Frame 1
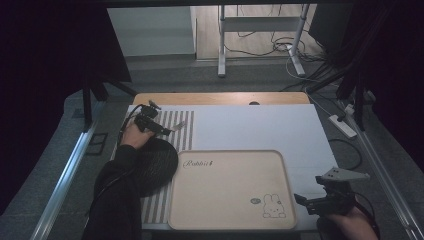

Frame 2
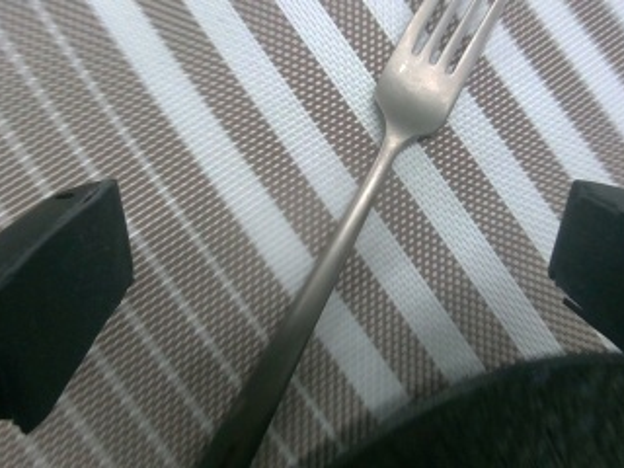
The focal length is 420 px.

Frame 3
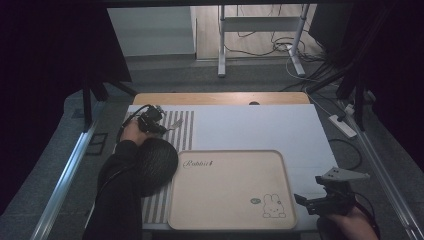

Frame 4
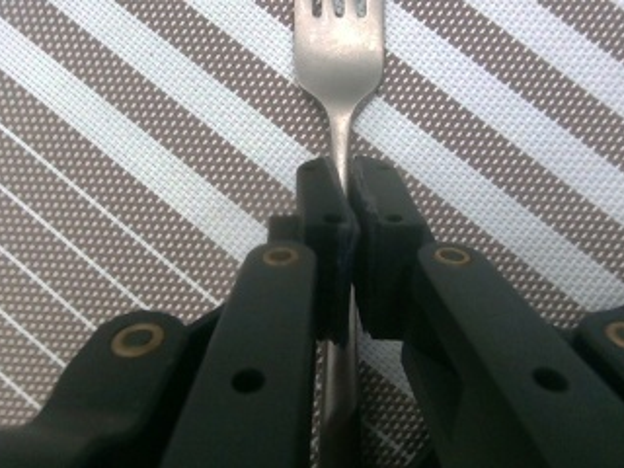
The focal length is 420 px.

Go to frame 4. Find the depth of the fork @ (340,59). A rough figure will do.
108 millimeters
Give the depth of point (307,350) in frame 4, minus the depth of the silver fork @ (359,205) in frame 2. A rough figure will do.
-60 millimeters
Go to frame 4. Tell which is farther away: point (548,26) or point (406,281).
Point (548,26)
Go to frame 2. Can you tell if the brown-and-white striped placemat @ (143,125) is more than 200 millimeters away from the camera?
No
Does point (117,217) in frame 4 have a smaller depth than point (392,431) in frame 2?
No
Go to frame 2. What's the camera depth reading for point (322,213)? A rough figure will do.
120 millimeters
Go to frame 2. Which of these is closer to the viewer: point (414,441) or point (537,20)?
Point (414,441)
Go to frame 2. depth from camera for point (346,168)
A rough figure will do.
121 millimeters
